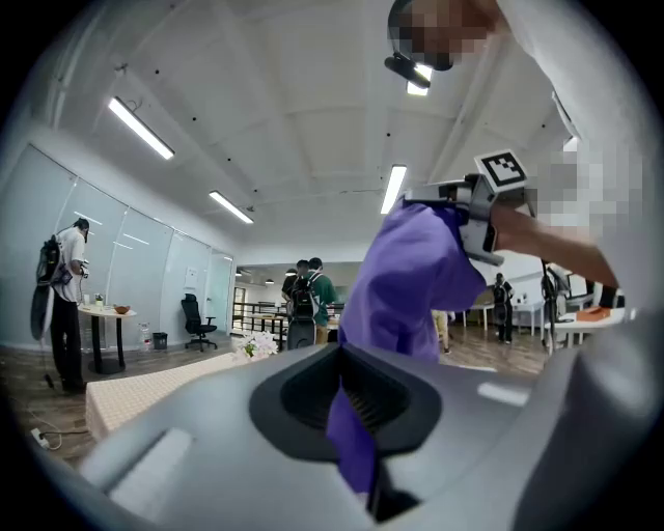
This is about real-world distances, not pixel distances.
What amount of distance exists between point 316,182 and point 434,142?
246.7 centimetres

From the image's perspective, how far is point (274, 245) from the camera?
425.1 cm

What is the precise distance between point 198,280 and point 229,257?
1.237m

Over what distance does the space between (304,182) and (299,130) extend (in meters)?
1.251

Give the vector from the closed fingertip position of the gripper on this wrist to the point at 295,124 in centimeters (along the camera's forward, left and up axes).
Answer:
(183.8, 64.5, 228.0)

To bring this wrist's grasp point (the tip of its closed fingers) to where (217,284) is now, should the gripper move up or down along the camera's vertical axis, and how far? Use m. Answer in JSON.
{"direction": "down", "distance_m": 0.467}

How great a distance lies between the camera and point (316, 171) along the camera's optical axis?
2.978 m

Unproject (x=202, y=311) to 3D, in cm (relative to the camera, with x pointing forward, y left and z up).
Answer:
(301.1, 317.4, -111.7)

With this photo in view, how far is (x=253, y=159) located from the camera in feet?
8.218

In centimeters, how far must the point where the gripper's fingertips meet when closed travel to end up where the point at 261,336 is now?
73.0

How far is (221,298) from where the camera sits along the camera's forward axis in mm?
3708

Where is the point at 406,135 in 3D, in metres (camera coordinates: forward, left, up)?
(1.981, -1.148, 2.115)

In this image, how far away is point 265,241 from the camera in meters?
4.322

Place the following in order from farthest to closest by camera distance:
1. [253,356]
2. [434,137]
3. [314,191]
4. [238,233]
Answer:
[238,233]
[314,191]
[434,137]
[253,356]

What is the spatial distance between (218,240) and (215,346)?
104.50 inches

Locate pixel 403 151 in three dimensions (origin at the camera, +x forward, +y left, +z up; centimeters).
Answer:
(230.1, -120.2, 202.0)

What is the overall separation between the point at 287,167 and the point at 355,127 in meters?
1.537

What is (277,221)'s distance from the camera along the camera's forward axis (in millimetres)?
4418

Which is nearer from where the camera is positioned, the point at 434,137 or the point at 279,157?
the point at 434,137

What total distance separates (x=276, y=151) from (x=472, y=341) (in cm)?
583.5

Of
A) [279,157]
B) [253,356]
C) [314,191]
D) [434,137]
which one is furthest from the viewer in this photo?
[314,191]

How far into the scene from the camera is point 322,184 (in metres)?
3.350

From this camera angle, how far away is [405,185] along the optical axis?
307.4 cm

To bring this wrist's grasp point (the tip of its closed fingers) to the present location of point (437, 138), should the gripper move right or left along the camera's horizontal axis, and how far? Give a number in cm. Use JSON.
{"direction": "right", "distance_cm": 167.5}

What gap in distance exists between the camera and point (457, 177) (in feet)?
8.183

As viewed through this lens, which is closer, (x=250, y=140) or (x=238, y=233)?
(x=250, y=140)
